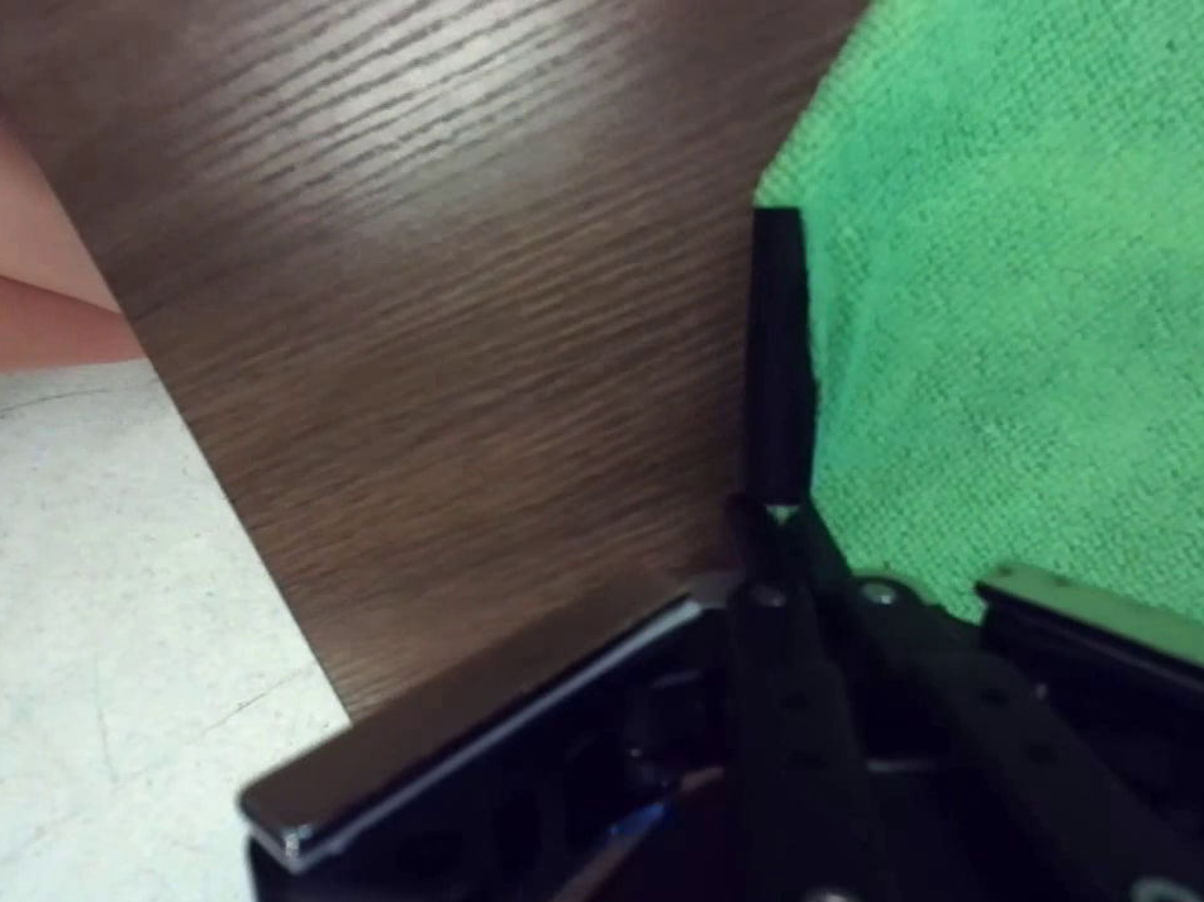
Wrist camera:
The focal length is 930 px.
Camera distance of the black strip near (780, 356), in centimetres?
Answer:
16.4 cm.
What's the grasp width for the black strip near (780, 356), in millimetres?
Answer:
Around 11 mm, I'd say.
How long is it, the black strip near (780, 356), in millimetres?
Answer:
around 54 mm
